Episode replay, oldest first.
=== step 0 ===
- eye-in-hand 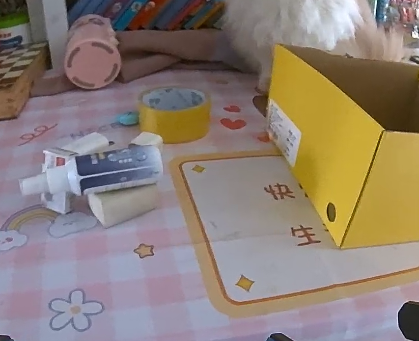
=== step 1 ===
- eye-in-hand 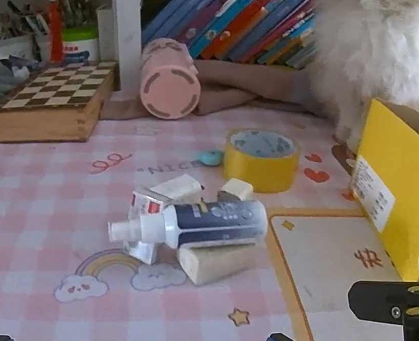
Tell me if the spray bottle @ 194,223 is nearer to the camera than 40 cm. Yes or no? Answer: yes
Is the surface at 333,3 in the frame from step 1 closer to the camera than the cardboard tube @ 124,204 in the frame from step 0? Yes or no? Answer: no
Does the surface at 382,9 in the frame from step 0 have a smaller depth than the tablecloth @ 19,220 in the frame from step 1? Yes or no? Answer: no
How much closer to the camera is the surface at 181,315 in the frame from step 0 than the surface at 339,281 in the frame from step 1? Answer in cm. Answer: 6.2 cm
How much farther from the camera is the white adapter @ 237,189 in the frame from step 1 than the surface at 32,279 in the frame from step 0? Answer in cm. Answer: 11.2 cm
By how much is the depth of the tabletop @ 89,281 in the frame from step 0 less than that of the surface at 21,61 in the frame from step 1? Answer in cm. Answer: 47.6 cm
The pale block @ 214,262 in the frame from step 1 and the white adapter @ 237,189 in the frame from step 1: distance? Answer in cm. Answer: 10.3 cm
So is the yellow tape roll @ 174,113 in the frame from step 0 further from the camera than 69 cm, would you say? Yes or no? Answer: no
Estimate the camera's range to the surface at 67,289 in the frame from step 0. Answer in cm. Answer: 25.7 cm
